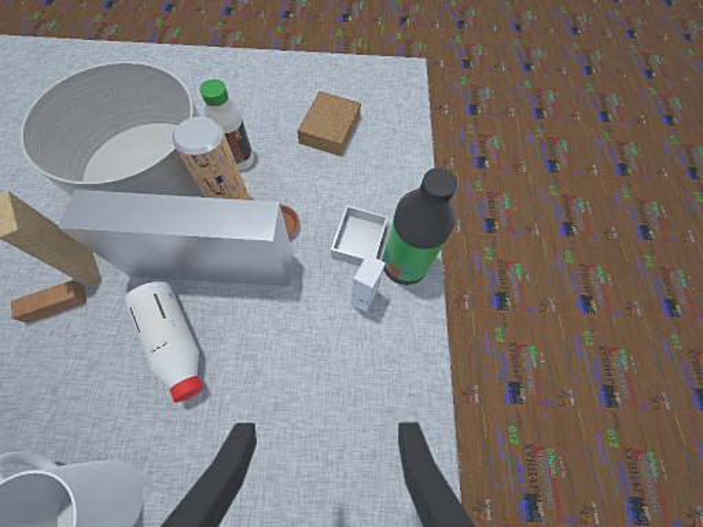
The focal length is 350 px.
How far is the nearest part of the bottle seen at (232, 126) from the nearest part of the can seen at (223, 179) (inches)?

~1.2 inches

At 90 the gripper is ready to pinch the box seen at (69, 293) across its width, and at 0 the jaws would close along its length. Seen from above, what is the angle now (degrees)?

~23 deg

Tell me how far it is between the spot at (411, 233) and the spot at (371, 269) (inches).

~2.2 inches

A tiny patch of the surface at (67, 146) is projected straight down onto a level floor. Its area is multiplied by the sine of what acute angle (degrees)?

~3 deg

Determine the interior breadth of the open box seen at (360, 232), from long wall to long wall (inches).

~2.1 inches

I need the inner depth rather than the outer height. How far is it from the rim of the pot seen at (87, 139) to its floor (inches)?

~3.9 inches

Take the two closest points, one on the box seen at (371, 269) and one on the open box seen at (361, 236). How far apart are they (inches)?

~0.9 inches

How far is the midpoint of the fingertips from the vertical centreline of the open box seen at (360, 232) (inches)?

~9.1 inches

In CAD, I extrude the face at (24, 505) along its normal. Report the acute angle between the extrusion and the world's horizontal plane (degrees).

~1 deg

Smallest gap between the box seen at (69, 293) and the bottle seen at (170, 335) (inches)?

~2.6 inches

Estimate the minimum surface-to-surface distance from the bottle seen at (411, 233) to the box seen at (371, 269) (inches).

~0.9 inches

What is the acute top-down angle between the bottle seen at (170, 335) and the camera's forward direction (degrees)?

~36 deg

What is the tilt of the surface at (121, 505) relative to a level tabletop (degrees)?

~88 deg

